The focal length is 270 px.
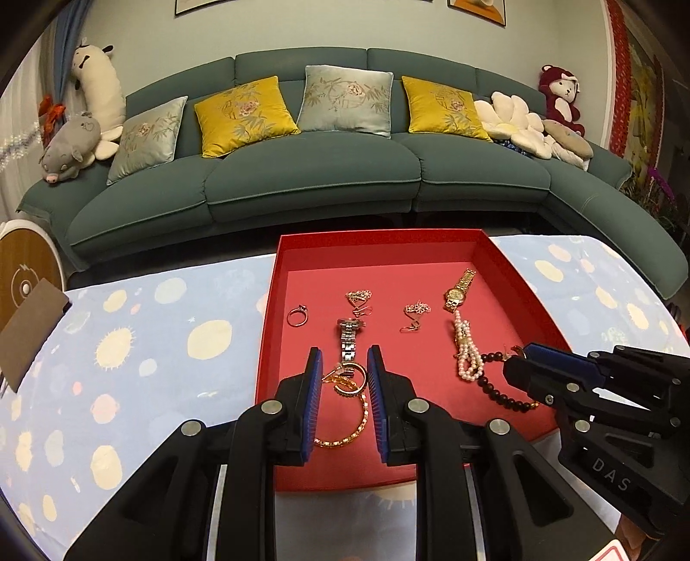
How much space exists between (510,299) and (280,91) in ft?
4.280

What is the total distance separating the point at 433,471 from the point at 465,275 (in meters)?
0.273

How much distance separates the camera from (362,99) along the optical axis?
3.082ft

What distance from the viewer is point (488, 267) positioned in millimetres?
277

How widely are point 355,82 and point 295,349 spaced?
1.195m

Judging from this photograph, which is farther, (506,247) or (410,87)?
(410,87)

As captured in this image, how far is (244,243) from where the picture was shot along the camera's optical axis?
1080 mm

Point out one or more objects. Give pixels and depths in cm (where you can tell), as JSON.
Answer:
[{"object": "gold chain bracelet", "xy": [354, 427]}, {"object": "red tray", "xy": [380, 248], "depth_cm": 29.3}, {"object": "ring", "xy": [298, 316]}, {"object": "pearl strand", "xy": [466, 353]}, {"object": "hoop earring", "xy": [349, 382]}, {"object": "gold watch", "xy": [458, 290], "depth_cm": 27.0}]

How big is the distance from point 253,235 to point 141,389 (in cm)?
101.5

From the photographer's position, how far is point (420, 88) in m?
1.001

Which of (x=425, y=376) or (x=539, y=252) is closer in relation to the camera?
(x=425, y=376)

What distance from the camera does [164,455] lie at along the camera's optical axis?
5.1 cm

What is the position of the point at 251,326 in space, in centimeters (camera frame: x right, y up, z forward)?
(-9.3, -3.5, 24.7)

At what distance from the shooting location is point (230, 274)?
30.6 centimetres

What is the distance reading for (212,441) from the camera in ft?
0.215

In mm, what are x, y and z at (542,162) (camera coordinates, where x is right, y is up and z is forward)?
(950, 620, 931)

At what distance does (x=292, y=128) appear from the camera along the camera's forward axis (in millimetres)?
962

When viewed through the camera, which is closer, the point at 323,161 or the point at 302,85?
the point at 323,161
